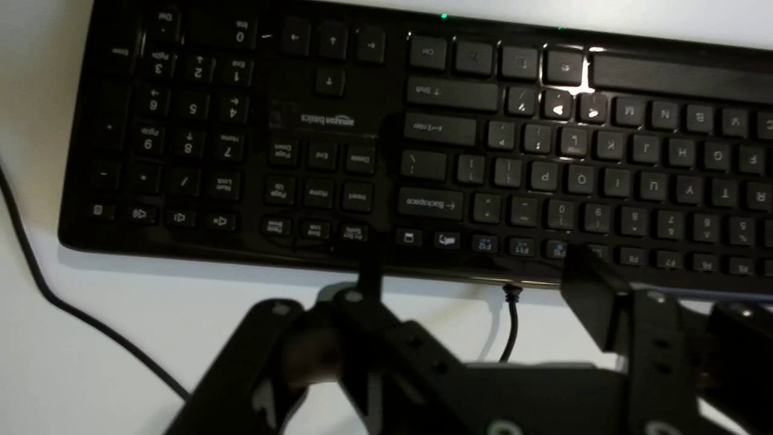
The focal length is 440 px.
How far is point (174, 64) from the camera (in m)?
0.219
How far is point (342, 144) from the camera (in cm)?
22.2
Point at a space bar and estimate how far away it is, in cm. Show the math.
Position in the image: (682, 78)
Edges: (681, 95), (684, 65)
Size in the image = √((684 - 681)² + (95 - 65)²) = 30 px
Actual size ≈ 1.6 cm
Distance from the camera = focal length · actual size / size in the image = 440 · 1.6 / 30 = 23.5 cm
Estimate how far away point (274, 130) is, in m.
0.220
